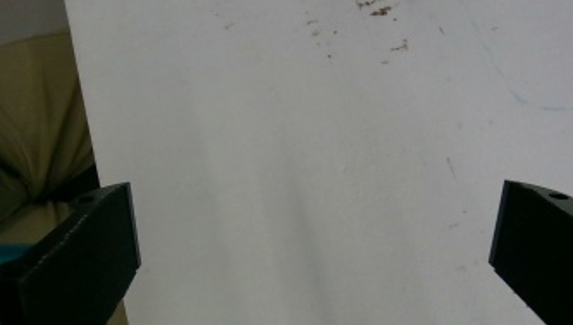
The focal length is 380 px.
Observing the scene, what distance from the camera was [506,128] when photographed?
0.266 m

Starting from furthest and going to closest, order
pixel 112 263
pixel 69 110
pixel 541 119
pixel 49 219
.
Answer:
pixel 69 110
pixel 49 219
pixel 541 119
pixel 112 263

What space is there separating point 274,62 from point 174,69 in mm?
76

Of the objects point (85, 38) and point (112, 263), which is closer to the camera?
point (112, 263)

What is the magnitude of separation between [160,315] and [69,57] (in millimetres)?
345

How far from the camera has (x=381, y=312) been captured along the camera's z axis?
235 mm

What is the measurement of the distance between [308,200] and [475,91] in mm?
144

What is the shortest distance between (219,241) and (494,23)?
0.259 m

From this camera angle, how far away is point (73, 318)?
0.224ft

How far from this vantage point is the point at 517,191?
0.092m

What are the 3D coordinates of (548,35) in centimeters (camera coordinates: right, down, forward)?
(19.3, -9.4, 28.4)

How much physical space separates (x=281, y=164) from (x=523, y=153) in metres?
0.166

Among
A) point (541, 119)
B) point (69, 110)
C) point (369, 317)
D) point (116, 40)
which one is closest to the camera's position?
point (369, 317)

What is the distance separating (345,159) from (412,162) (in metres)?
0.046

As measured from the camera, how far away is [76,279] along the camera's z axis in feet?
0.231

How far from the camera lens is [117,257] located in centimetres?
8.7

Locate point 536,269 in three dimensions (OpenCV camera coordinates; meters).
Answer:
(0.056, 0.024, 0.086)

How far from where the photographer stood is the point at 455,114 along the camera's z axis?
269mm

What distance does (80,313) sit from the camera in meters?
0.070

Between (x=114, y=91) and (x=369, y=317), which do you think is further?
(x=114, y=91)

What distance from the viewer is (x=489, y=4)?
292 mm

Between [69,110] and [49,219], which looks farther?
[69,110]

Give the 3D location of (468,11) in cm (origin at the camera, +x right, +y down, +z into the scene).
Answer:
(13.8, -11.5, 29.1)
